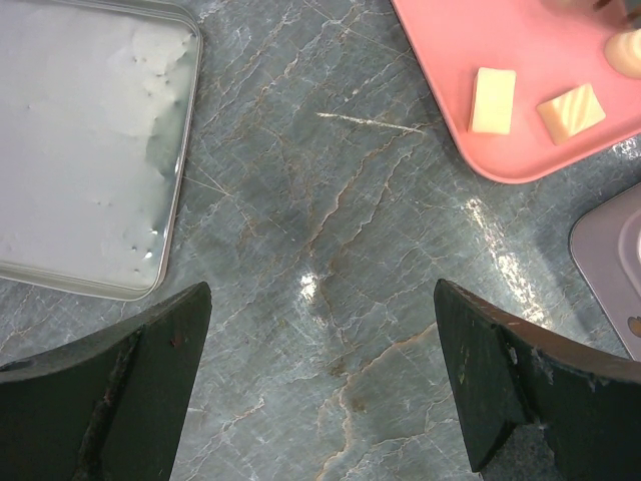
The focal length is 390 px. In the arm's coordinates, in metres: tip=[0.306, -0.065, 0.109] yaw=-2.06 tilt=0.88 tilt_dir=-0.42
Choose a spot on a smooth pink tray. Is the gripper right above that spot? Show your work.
Smooth pink tray: pixel (548, 42)
Spot straight below the gripper: (337, 272)
Gap right in the image ≈ 0.127 m
Gap up in the image ≈ 0.137 m
Image right, in the arm's axes = (cos(yaw), sin(yaw)) = (cos(-2.06), sin(-2.06)) = (-0.470, -0.883)
Image up, in the arm's axes = (-sin(yaw), cos(yaw)) = (0.883, -0.470)
Move = gap right × image right + gap up × image up = 0.127 × (-0.470, -0.883) + 0.137 × (0.883, -0.470) = (0.061, -0.177) m
Target = tip + move = (0.306, -0.065) + (0.061, -0.177) = (0.367, -0.242) m
Distance to move = √(0.061² + (-0.177)²) = 0.187 m
Lined up (within 0.02 m)? 0.187 ≥ 0.02, so no
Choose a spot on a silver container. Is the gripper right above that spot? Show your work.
Silver container: pixel (98, 74)
Spot straight below the gripper: (337, 272)
Gap right in the image ≈ -0.151 m
Gap up in the image ≈ 0.127 m
Image right, in the arm's axes = (cos(yaw), sin(yaw)) = (cos(-2.06), sin(-2.06)) = (-0.470, -0.883)
Image up, in the arm's axes = (-sin(yaw), cos(yaw)) = (0.883, -0.470)
Move = gap right × image right + gap up × image up = -0.151 × (-0.470, -0.883) + 0.127 × (0.883, -0.470) = (0.183, 0.074) m
Target = tip + move = (0.306, -0.065) + (0.183, 0.074) = (0.489, 0.009) m
Distance to move = √(0.183² + 0.074²) = 0.197 m
Lined up (within 0.02 m)? 0.197 ≥ 0.02, so no
